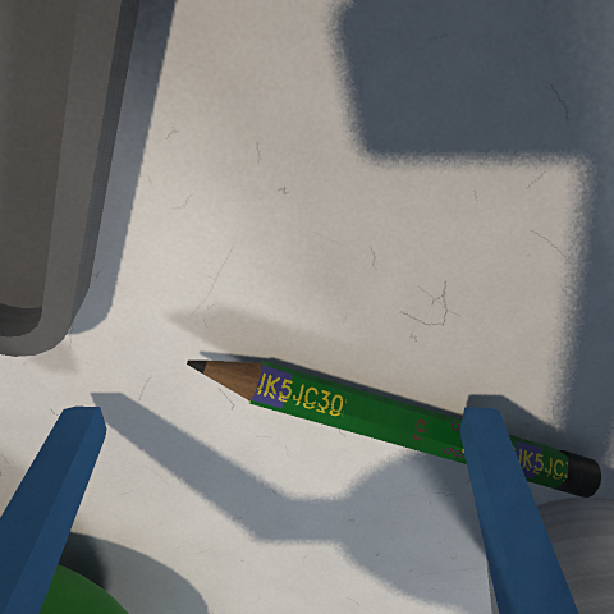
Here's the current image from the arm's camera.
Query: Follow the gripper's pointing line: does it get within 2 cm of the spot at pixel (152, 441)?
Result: nope
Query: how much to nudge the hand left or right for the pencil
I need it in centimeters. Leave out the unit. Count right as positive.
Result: 2.4
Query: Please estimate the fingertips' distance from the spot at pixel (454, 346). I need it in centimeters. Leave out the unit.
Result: 4.1
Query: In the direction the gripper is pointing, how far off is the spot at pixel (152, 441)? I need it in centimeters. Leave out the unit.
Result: 0.7
